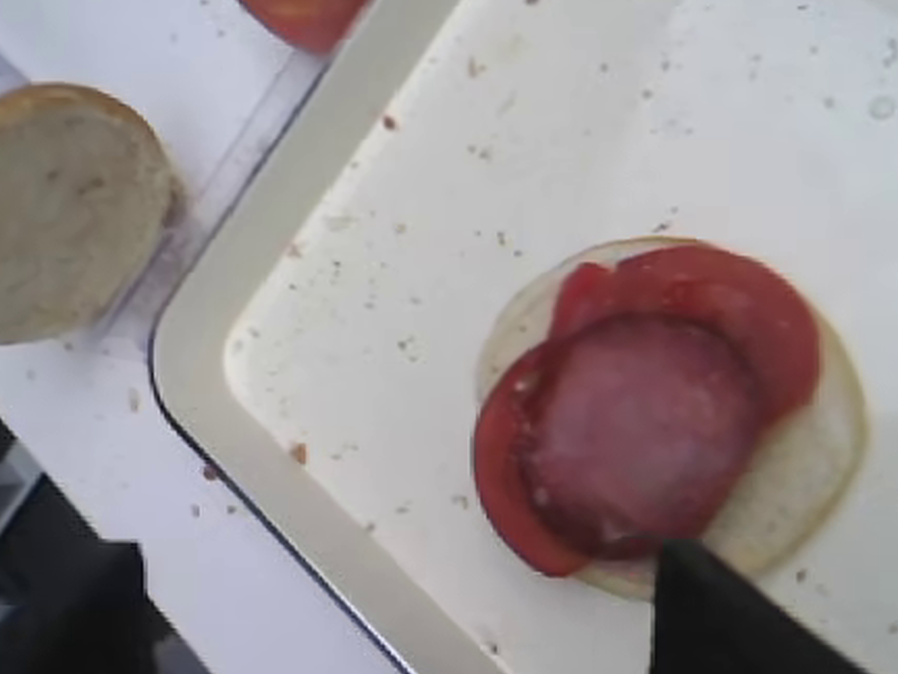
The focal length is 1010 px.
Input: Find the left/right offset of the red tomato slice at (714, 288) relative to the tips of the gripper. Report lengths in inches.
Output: For the red tomato slice at (714, 288): 2.9 inches right.
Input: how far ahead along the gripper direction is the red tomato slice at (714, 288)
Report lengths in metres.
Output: Roughly 0.126 metres ahead of the tips.
